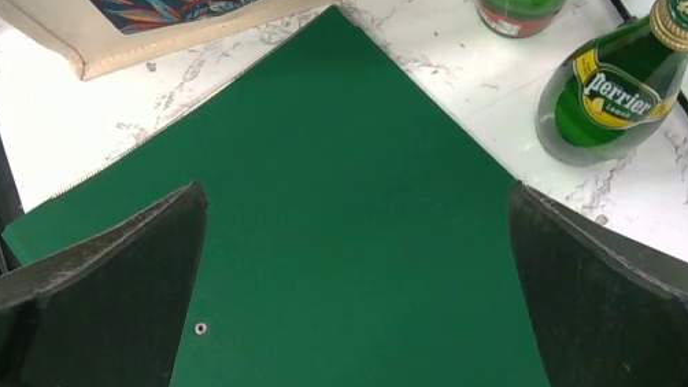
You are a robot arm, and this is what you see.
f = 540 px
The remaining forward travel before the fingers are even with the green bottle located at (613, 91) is 4.3in.
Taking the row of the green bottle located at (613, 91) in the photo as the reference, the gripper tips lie below it.
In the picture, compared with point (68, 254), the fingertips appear higher.
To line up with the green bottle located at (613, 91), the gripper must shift right.
